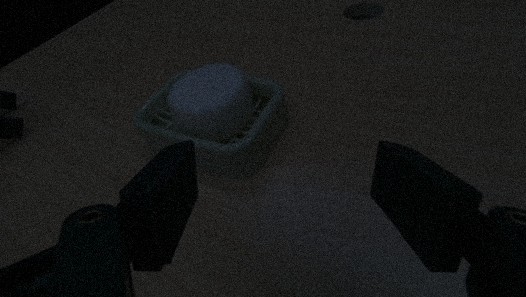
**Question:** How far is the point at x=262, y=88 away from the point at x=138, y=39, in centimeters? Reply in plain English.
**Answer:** I'd say 30.6 cm.

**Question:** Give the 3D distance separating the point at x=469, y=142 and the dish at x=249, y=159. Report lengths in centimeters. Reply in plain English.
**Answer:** Roughly 15.7 cm.

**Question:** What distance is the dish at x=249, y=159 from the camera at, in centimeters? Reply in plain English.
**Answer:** 19.6 cm from the camera.

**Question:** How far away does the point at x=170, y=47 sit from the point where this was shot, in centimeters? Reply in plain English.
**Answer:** The camera is 38.5 cm from the point at x=170, y=47.

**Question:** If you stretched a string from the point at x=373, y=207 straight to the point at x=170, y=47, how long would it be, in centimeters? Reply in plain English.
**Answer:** I get 34.6 cm.

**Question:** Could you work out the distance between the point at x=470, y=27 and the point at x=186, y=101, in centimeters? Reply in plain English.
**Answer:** 29.5 cm

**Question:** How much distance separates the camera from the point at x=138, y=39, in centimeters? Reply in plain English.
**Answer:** Estimated at 42.9 cm.

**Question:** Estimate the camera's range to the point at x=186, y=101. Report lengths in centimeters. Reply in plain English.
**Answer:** It's 20.0 cm away.

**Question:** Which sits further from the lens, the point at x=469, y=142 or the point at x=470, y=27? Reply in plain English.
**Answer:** That's the point at x=470, y=27.

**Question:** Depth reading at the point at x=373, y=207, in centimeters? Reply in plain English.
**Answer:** The point at x=373, y=207 sits about 17.4 cm away.

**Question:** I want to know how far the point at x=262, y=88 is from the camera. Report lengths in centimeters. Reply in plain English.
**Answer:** Roughly 23.1 cm from the viewpoint.

